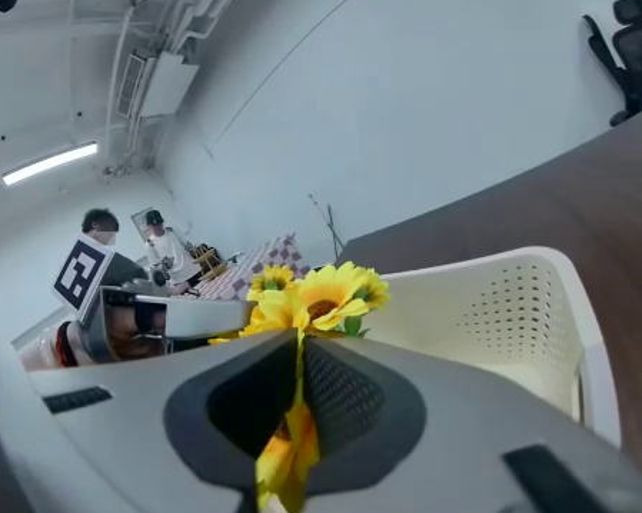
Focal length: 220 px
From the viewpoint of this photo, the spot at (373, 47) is 42.8 inches away.
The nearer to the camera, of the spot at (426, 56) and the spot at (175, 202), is the spot at (426, 56).
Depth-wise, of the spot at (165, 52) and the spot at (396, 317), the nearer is the spot at (396, 317).
